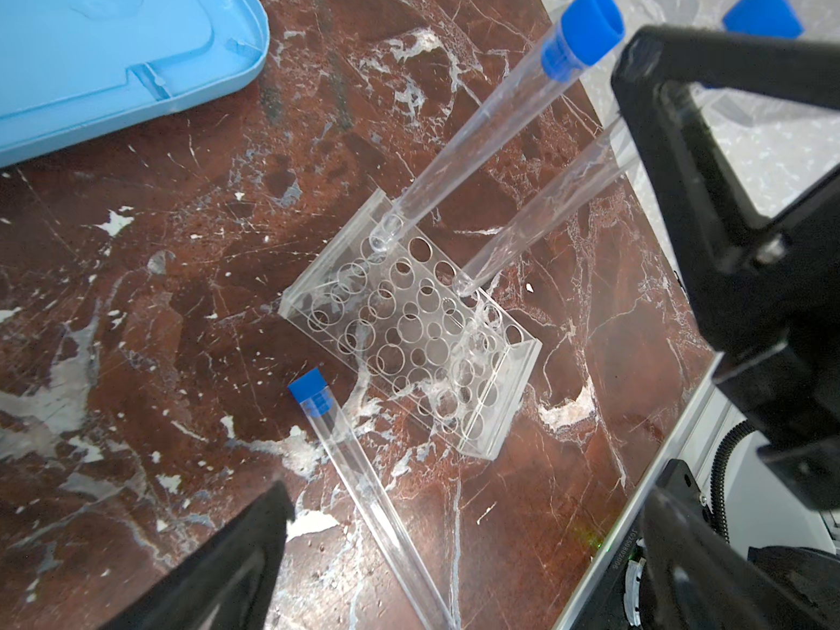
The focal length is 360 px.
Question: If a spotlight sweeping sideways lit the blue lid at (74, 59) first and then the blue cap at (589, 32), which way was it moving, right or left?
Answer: right

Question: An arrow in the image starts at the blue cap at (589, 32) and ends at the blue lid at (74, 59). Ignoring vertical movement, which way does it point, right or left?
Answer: left

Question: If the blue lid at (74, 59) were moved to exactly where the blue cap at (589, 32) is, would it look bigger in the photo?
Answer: yes

